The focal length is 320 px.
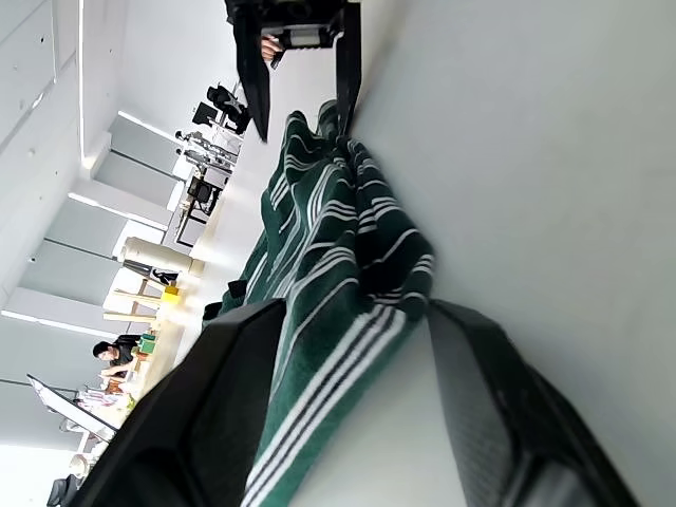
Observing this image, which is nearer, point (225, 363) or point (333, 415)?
point (225, 363)

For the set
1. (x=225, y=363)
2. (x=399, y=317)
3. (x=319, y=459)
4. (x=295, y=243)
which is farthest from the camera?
(x=295, y=243)

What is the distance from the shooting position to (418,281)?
10.3 centimetres

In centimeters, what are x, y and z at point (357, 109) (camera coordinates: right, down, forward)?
(0.8, -11.7, 22.5)

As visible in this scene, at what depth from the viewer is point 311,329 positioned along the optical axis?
0.11 m

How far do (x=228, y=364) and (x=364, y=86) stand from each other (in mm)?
226

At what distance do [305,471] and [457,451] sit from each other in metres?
0.08

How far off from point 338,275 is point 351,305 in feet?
0.04

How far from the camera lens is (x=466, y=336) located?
6.9cm

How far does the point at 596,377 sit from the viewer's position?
69 millimetres

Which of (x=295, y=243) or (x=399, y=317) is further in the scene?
(x=295, y=243)

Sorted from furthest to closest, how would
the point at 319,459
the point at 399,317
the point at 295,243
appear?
the point at 295,243 > the point at 319,459 > the point at 399,317

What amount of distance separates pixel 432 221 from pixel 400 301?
4.1cm

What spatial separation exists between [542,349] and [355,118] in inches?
7.73

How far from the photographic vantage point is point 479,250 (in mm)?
101

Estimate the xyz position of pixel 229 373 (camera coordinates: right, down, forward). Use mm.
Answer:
(-23, 20, 65)

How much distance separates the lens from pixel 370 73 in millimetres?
226

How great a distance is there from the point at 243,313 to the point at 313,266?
43mm

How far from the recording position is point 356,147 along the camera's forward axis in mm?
195

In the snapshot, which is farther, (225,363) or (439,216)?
(439,216)

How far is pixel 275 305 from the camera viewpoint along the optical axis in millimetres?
92

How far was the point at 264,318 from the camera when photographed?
0.277 feet

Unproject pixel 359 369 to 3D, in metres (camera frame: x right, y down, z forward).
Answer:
(0.004, 0.030, 0.102)
